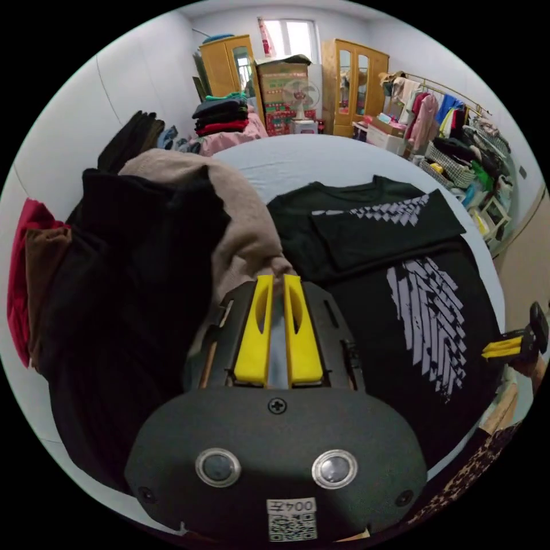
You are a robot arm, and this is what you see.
- Pixel (287, 223) is how far from the camera?
- Looks like 0.303m.
- between pixel (293, 199) and pixel (394, 323) which is further from camera
- It would be pixel (293, 199).
- Checking: how far is pixel (214, 251) from my camera right now?
- About 0.163m.
